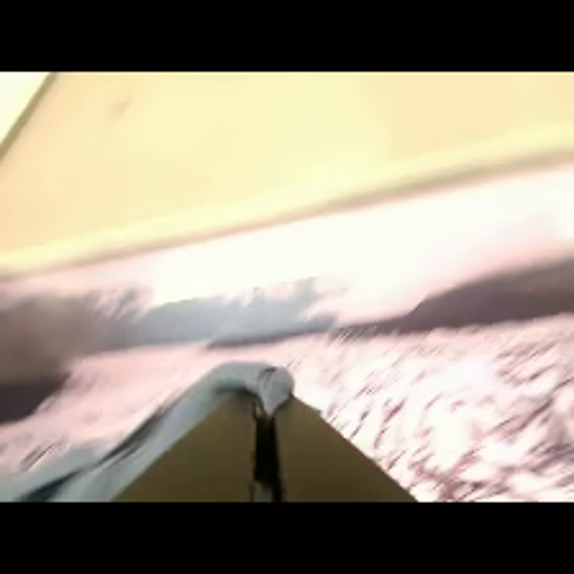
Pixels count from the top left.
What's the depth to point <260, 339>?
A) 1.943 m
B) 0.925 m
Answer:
B
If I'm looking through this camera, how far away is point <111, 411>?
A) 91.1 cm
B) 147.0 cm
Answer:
A
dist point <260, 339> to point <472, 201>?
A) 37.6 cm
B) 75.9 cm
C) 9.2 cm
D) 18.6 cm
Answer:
A
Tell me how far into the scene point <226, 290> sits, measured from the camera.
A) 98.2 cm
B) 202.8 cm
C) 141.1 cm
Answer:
A
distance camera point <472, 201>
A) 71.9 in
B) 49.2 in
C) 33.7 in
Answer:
C
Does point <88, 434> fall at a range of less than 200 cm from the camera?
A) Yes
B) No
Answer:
A
